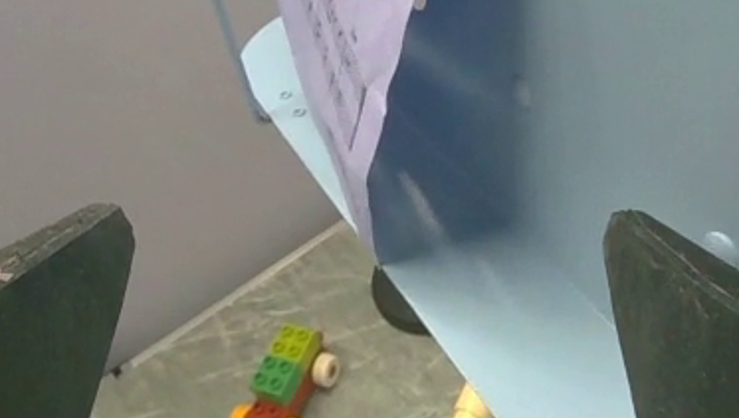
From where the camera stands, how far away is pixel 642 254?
0.128 metres

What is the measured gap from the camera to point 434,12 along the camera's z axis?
223 mm

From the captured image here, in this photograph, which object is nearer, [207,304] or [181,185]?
[181,185]

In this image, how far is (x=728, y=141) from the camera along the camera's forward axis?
5.44 inches

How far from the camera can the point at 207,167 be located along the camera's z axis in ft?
2.644

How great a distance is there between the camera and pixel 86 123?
719 mm

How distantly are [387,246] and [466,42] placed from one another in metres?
0.061

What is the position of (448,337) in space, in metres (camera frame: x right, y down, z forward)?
(0.020, 0.031, 0.217)

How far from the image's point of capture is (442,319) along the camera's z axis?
0.220 m

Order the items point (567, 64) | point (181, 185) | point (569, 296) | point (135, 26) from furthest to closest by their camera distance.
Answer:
point (181, 185) → point (135, 26) → point (569, 296) → point (567, 64)

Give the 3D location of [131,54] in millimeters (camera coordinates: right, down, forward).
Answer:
(-196, -128, 706)

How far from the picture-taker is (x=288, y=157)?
0.850m

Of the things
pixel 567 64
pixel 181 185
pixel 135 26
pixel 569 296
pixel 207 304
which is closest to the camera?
pixel 567 64

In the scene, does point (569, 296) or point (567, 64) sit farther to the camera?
point (569, 296)

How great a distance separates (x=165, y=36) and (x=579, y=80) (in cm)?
59.3

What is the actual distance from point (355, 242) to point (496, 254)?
0.637 meters

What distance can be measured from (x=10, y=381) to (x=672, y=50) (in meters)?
0.111

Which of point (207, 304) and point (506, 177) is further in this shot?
point (207, 304)

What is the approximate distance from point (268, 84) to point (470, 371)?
0.152 m

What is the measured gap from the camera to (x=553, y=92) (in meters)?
0.185

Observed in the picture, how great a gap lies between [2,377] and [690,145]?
0.112m

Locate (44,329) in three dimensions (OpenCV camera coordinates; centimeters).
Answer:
(-4.4, 1.6, 11.9)

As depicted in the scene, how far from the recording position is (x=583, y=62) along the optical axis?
6.63 inches
